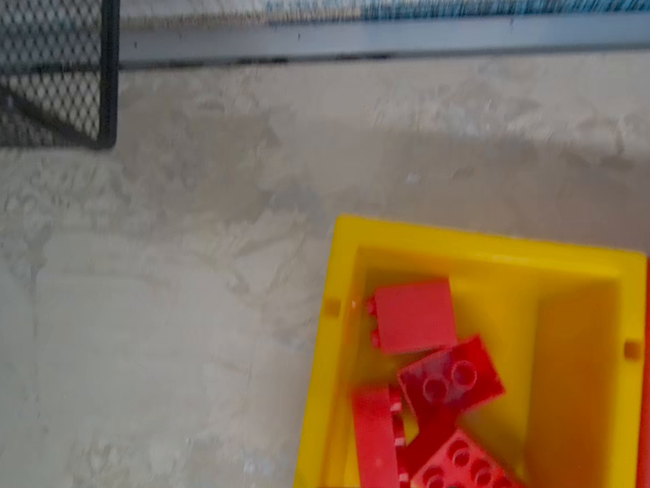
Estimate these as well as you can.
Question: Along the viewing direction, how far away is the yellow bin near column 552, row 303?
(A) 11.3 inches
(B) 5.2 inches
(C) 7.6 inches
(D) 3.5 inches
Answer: C

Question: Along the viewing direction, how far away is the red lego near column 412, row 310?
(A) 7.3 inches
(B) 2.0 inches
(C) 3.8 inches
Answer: A

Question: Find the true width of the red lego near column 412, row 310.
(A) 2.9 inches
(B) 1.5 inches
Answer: B

